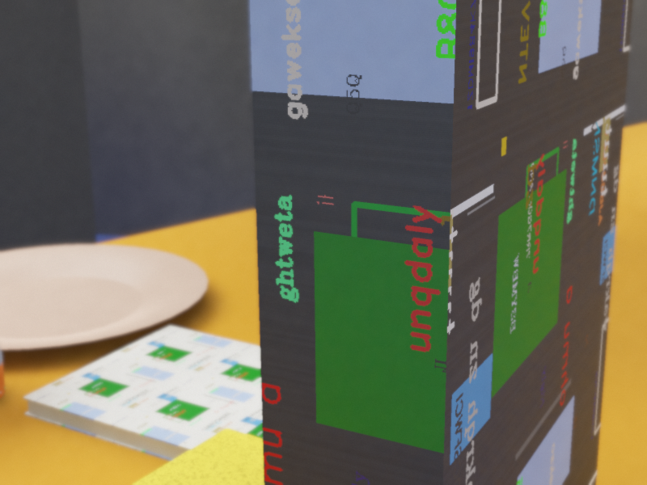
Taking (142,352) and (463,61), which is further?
(142,352)

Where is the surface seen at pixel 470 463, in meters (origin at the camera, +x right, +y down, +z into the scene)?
(0.045, 0.067, 0.298)

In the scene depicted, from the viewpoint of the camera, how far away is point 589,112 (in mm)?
377

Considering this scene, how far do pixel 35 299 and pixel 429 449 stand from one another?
1.876 ft

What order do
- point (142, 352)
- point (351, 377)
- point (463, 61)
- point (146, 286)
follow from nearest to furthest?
point (463, 61) → point (351, 377) → point (142, 352) → point (146, 286)

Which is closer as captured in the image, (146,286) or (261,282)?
(261,282)

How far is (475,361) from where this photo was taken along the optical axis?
0.291m

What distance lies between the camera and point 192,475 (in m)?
0.443

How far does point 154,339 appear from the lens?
0.681m

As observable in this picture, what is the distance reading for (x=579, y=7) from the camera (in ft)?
1.127

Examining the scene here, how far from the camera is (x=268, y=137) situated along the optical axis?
0.277 metres

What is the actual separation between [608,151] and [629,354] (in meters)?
0.301

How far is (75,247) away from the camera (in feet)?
2.891

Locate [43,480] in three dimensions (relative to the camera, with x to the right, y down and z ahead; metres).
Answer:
(-0.149, 0.127, 0.520)

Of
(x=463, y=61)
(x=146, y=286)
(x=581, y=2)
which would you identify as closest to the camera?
(x=463, y=61)

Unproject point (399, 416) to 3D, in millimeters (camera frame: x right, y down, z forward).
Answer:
(22, 50, 279)

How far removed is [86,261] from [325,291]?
0.616 m

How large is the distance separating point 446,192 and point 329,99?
1.61 inches

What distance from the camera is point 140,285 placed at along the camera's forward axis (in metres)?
0.812

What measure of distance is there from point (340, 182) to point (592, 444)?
256mm

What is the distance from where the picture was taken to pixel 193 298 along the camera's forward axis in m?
0.745

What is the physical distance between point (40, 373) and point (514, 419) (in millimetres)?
410
